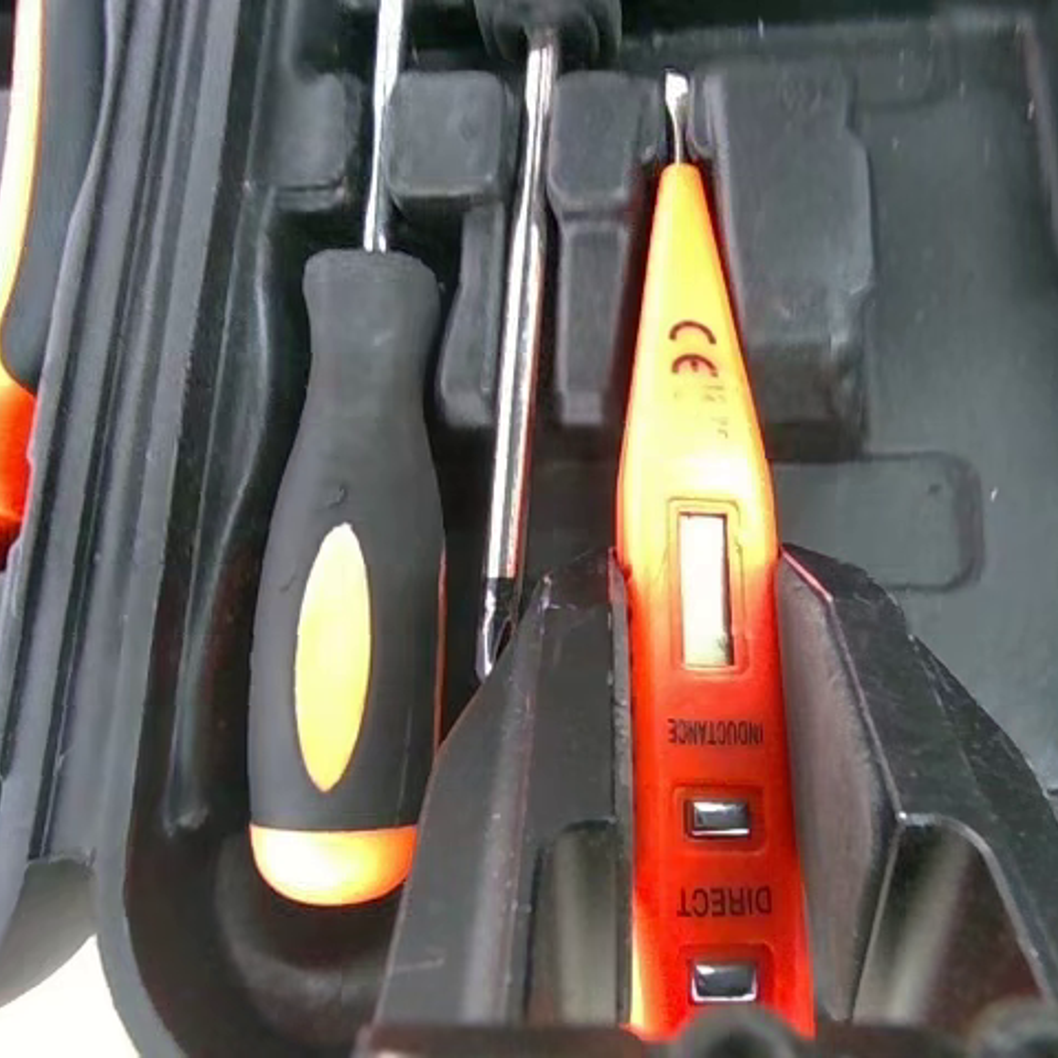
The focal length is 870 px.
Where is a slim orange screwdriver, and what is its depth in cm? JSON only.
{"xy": [695, 594], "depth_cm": 8.9}
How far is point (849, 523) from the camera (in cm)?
12.2
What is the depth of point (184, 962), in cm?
9.8
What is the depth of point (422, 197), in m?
0.120
